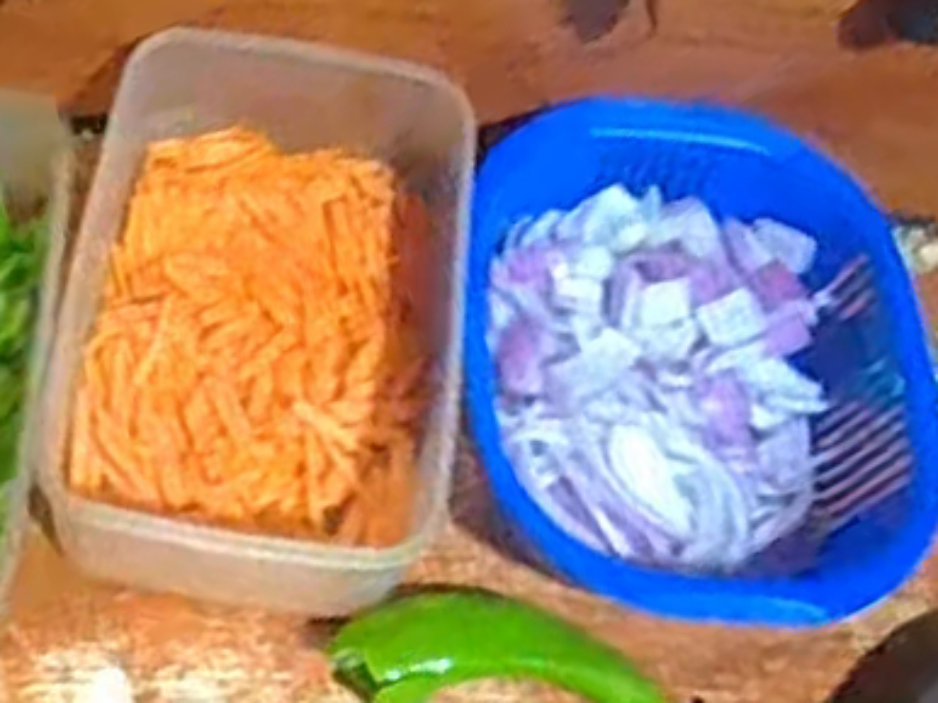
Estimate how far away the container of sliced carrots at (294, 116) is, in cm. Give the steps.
Opposite edges: (262, 35), (262, 609)
Actual size: about 22.7 cm
Size in pixels = 609 - 35 = 574 px
Focal length: about 1550 px
Depth = focal length * actual size / size in pixels = 1550 * 22.7 / 574 = 61.3 cm
